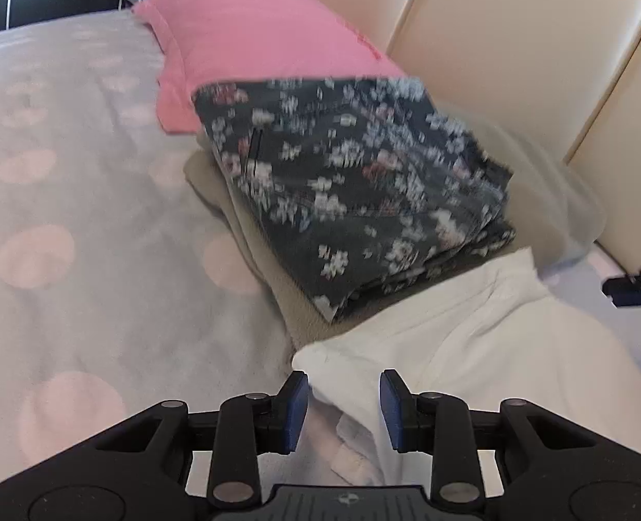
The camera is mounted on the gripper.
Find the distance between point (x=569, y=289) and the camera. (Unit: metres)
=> 0.43 metres
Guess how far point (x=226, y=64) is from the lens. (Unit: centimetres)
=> 50 centimetres
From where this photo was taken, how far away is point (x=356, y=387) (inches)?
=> 7 inches
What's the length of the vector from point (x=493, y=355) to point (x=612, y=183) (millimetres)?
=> 525 millimetres
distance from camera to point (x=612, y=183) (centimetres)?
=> 53 centimetres
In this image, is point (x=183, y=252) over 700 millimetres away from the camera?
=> no
